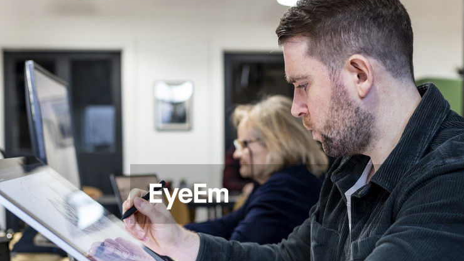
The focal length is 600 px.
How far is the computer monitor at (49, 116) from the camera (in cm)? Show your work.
Opposite edges: (26, 61), (79, 187)
Real size ≈ 39.5 cm
Apparent size = √((79 − 26)² + (187 − 61)²) = 137 px
Distance from the camera = focal length × real size / apparent size = 600 × 39.5 / 137 = 173.0 cm
